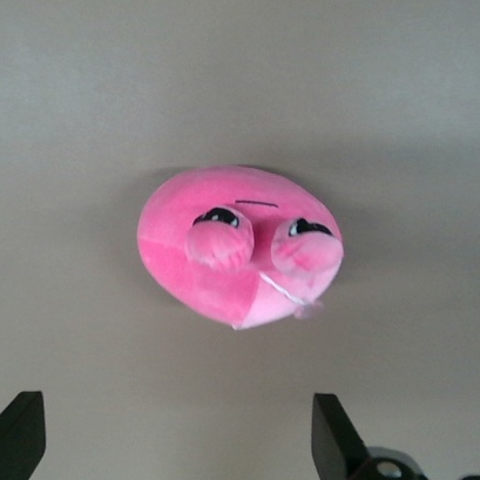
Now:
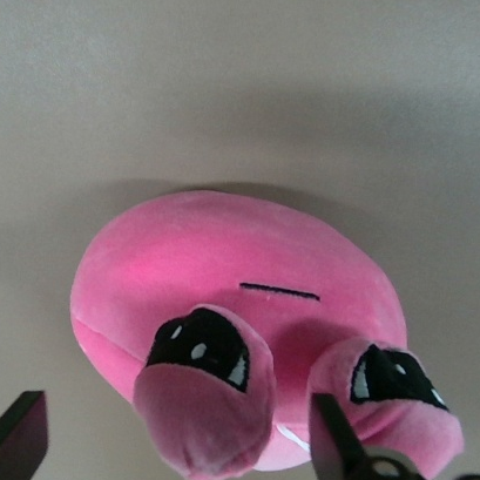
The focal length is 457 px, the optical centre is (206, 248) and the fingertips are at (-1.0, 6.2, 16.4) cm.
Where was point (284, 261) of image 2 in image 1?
[258, 189]
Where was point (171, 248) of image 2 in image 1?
[197, 187]
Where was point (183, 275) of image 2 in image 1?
[205, 199]
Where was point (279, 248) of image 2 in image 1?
[256, 183]
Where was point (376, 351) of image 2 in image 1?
[304, 220]
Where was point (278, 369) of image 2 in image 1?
[256, 237]
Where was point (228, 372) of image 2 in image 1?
[229, 222]
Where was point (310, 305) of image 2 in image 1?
[273, 209]
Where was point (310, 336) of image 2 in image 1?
[273, 222]
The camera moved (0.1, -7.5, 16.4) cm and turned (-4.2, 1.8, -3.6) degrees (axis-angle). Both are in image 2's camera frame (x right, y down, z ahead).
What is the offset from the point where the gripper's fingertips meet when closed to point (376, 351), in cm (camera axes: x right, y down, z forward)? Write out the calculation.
Same point in image 1: (304, 220)
Lens distortion: small
With the camera's turn undone = (304, 220) rotated by (4.2, -1.8, 3.6) degrees = (292, 192)
Parallax in y = 192 − 351 = -159 px
Pixels from centre = 192 − 248 = -56 px
Depth = (focal length × move down − pixels from centre × move ahead) / parallax = (457 × (-7.5) − (-56) × 16.4) / (-159) = (-3427.5 − (-918.4)) / (-159) = -2509.1 / (-159) = 15.8 cm
Right of the camera = (x − centre x) × depth / focal length = (376 − 206) × 15.8 / 457 = 5.9 cm
Down from the camera = (y − centre y) × depth / focal length = (351 − 248) × 15.8 / 457 = 3.6 cm
Offset = (right, down, depth) − fingertips = (5.9, 3.6, 15.8) − (-1.0, 6.2, 16.4) = (6.9, -2.6, -0.6) cm
Would closing now pinch that exact spot? no
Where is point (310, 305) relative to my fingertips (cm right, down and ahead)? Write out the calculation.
Same point in image 1: (273, 209)
Lens distortion: small
With the camera's turn undone = (273, 209) rotated by (4.2, -1.8, 3.6) degrees = (262, 179)
Parallax in y = 179 − 305 = -126 px
Pixels from centre = 179 − 248 = -69 px
Depth = (focal length × move down − pixels from centre × move ahead) / parallax = (457 × (-7.5) − (-69) × 16.4) / (-126) = (-3427.5 − (-1131.6)) / (-126) = -2295.9 / (-126) = 18.2 cm
Right of the camera = (x − centre x) × depth / focal length = (310 − 206) × 18.2 / 457 = 4.1 cm
Down from the camera = (y − centre y) × depth / focal length = (305 − 248) × 18.2 / 457 = 2.3 cm
Offset = (right, down, depth) − fingertips = (4.1, 2.3, 18.2) − (-1.0, 6.2, 16.4) = (5.1, -3.9, 1.8) cm
Would closing now pinch that exact spot? no
